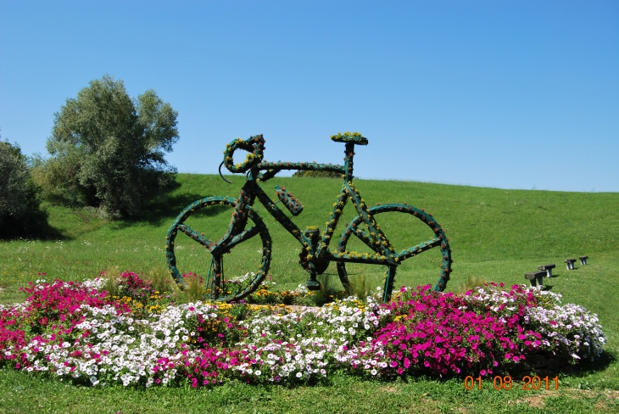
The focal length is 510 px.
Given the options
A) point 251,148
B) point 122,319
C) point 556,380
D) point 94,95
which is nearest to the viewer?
point 556,380

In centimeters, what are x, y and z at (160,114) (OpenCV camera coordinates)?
(-1149, -710, 3966)

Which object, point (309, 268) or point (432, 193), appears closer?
point (309, 268)

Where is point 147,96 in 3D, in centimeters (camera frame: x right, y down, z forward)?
(-1247, -855, 3966)

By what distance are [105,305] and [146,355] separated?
6.63 ft

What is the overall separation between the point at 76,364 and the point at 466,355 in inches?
197

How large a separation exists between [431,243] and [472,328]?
2305 millimetres

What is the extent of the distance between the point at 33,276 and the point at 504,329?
40.8ft

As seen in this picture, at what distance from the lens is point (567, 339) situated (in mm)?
7145

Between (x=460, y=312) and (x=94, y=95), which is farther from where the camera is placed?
(x=94, y=95)

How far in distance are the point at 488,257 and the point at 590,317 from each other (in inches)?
692

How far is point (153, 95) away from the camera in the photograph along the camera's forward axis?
40.0 meters

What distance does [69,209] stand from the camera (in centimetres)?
3897

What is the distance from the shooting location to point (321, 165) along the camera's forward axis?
9164 mm

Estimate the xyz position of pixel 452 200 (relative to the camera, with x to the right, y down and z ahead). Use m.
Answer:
(10.74, -0.48, 38.59)

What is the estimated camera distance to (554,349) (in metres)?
7.10

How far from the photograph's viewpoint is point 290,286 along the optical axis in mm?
14375

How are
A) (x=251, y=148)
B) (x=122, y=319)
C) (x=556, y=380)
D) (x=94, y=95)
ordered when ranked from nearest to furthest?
(x=556, y=380), (x=122, y=319), (x=251, y=148), (x=94, y=95)

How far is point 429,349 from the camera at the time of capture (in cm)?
668

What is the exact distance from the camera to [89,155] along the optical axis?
37.5m

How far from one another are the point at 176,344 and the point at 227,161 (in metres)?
3.43

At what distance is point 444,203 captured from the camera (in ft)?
124

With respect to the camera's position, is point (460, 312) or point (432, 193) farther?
point (432, 193)
